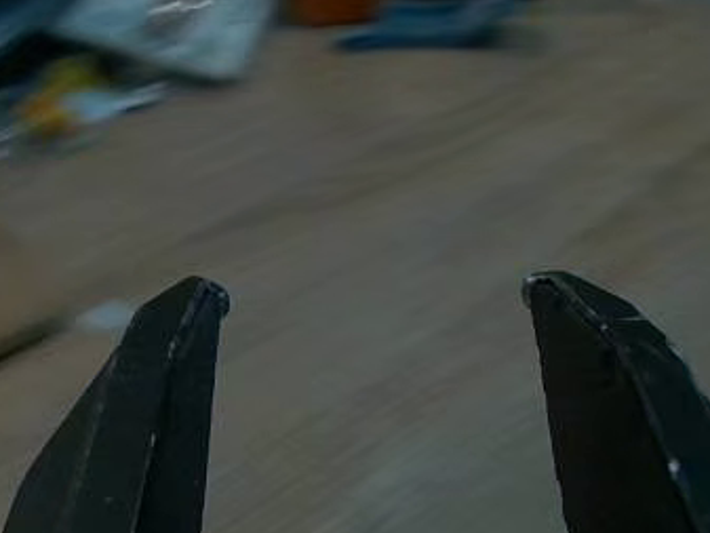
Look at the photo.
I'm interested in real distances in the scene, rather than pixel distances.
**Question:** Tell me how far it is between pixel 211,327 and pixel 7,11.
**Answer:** Looks like 44.4 cm.

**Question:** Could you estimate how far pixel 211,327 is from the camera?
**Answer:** It's roughly 10.3 cm from the lens.

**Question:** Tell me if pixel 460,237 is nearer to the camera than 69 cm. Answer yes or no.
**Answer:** Yes

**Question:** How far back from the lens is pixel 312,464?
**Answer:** I'd say 27.8 cm.

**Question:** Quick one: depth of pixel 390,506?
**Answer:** I'd say 26.5 cm.

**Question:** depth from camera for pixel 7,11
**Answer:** I'd say 47.6 cm.

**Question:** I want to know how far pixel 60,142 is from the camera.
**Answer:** Roughly 45.0 cm.

